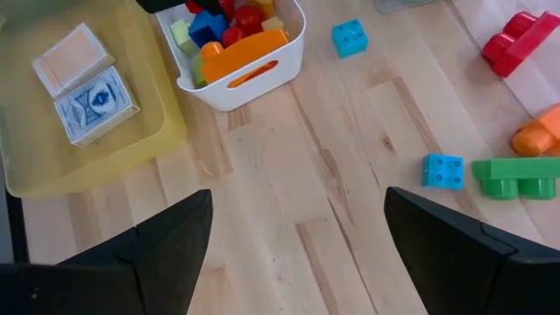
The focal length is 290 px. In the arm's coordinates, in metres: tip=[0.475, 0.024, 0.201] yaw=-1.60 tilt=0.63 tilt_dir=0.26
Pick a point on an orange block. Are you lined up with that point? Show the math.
Orange block: pixel (538, 136)
Where the gripper would land if lowered straight down: (327, 217)
Error right in the picture ≈ 0.201 m
Error up in the picture ≈ 0.075 m
Picture right, in the arm's axes = (cos(yaw), sin(yaw)) = (cos(-1.60), sin(-1.60)) = (-0.029, -1.000)
Picture up, in the arm's axes = (-sin(yaw), cos(yaw)) = (1.000, -0.029)
Move = error right × picture right + error up × picture up = 0.201 × (-0.029, -1.000) + 0.075 × (1.000, -0.029) = (0.069, -0.203) m
New position = tip + move = (0.475, 0.024) + (0.069, -0.203) = (0.544, -0.179) m
Length of the move = √(0.069² + (-0.203)²) = 0.214 m
Lined up (within 0.02 m)? 0.214 ≥ 0.02, so no
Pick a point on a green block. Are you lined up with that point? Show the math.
Green block: pixel (516, 175)
Where the gripper would land if lowered straight down: (327, 217)
Error right in the picture ≈ 0.174 m
Error up in the picture ≈ 0.037 m
Picture right, in the arm's axes = (cos(yaw), sin(yaw)) = (cos(-1.60), sin(-1.60)) = (-0.029, -1.000)
Picture up, in the arm's axes = (-sin(yaw), cos(yaw)) = (1.000, -0.029)
Move = error right × picture right + error up × picture up = 0.174 × (-0.029, -1.000) + 0.037 × (1.000, -0.029) = (0.032, -0.175) m
New position = tip + move = (0.475, 0.024) + (0.032, -0.175) = (0.507, -0.151) m
Length of the move = √(0.032² + (-0.175)²) = 0.178 m
Lined up (within 0.02 m)? 0.178 ≥ 0.02, so no
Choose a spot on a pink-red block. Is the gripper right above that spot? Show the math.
Pink-red block: pixel (516, 44)
Where the gripper would land if lowered straight down: (327, 217)
Error right in the picture ≈ 0.195 m
Error up in the picture ≈ 0.170 m
Picture right, in the arm's axes = (cos(yaw), sin(yaw)) = (cos(-1.60), sin(-1.60)) = (-0.029, -1.000)
Picture up, in the arm's axes = (-sin(yaw), cos(yaw)) = (1.000, -0.029)
Move = error right × picture right + error up × picture up = 0.195 × (-0.029, -1.000) + 0.170 × (1.000, -0.029) = (0.164, -0.200) m
New position = tip + move = (0.475, 0.024) + (0.164, -0.200) = (0.639, -0.176) m
Length of the move = √(0.164² + (-0.200)²) = 0.259 m
Lined up (within 0.02 m)? 0.259 ≥ 0.02, so no
